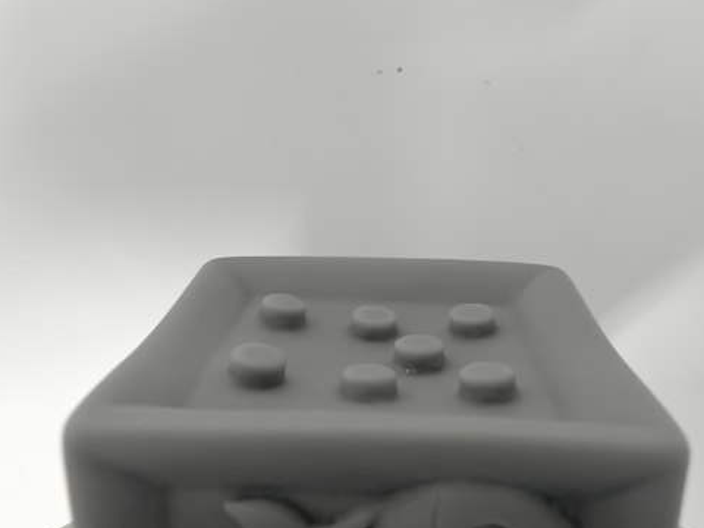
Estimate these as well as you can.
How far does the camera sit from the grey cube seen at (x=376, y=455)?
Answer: 0.069 meters
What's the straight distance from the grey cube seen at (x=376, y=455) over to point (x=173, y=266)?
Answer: 0.085 meters
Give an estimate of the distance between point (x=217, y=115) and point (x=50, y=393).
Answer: 0.066 meters
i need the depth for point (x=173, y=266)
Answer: 0.143 meters
